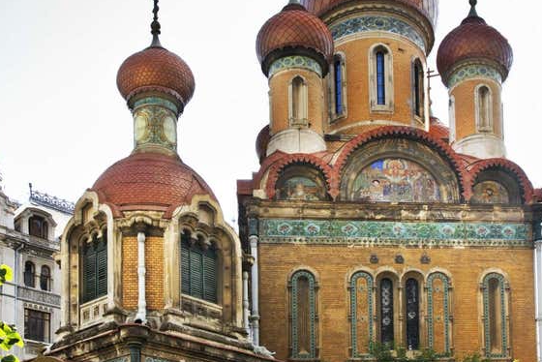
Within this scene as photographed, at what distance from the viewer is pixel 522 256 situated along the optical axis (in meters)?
22.4

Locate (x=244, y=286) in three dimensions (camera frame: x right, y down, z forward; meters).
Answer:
(-0.46, 1.83, 19.55)

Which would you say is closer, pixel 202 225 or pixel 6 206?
pixel 202 225

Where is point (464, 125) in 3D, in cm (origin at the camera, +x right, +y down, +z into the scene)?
(423, -122, 2470)

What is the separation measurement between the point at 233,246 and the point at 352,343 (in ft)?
13.5

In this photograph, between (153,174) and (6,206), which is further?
(6,206)

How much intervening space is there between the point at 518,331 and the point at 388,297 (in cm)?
260

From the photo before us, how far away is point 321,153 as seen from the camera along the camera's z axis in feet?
77.2

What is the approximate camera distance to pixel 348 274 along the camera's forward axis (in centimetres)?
2217

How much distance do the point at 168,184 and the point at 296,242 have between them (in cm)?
417

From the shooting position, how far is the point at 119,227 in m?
18.2

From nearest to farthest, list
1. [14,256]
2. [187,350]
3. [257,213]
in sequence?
[187,350] → [257,213] → [14,256]

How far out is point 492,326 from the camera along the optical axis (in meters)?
22.2

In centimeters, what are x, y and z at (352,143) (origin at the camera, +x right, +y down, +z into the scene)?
(166, -76, 2300)

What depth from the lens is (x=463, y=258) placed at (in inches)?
882

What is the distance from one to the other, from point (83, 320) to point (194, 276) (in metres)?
1.91

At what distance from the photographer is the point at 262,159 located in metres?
27.0

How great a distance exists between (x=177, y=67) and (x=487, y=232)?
6.99 m

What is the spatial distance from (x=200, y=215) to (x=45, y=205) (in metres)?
18.0

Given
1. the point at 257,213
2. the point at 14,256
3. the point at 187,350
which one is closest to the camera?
the point at 187,350

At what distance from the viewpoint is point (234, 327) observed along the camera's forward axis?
61.6 feet

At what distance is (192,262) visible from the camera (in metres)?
18.4

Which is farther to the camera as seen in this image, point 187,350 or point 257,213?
point 257,213
